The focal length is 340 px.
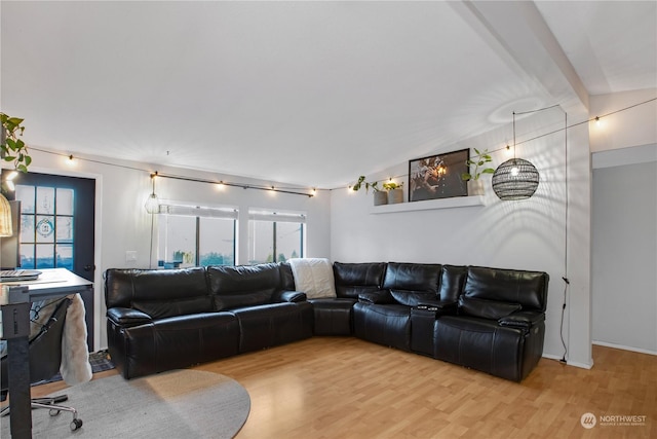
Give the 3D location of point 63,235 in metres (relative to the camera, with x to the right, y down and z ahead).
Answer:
(-2.95, 0.18, 3.79)

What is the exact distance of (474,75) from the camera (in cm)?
292

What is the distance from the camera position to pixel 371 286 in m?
5.02

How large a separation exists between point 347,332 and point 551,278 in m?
2.49

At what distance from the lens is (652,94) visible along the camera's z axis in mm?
3152

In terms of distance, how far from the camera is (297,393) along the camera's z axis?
2887 millimetres

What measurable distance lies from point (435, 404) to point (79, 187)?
4295mm

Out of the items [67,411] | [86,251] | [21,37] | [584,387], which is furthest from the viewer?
[86,251]

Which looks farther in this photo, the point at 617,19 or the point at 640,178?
the point at 640,178

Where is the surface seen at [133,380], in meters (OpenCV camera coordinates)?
(-1.78, 1.48, 3.12)

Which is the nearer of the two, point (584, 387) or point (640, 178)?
point (584, 387)

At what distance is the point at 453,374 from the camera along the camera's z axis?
129 inches

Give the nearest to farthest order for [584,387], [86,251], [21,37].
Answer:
[21,37] < [584,387] < [86,251]

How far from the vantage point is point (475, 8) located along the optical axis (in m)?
1.83

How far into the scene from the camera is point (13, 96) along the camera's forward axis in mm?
2535

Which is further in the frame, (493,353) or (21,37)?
(493,353)

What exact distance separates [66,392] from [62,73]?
2.54 m

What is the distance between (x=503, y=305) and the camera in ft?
11.6

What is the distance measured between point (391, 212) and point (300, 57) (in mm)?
3152

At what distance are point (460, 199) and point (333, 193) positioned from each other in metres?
2.60

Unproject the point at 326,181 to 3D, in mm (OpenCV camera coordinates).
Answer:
(-26, -646, 5801)

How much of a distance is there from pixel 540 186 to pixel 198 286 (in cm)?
418

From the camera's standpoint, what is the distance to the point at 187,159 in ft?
14.1
